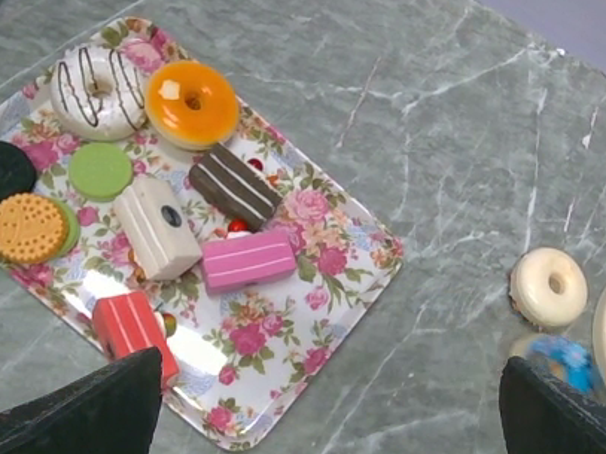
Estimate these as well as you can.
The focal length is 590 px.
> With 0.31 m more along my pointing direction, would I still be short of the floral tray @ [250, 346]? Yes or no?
no
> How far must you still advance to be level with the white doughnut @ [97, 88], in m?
0.297 m
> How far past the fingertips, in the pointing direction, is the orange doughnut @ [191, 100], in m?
0.316 m
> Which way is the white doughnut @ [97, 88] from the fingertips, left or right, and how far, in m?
0.182 m to the left
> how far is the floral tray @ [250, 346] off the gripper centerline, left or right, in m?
0.072 m to the left
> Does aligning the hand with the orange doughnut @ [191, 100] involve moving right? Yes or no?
no
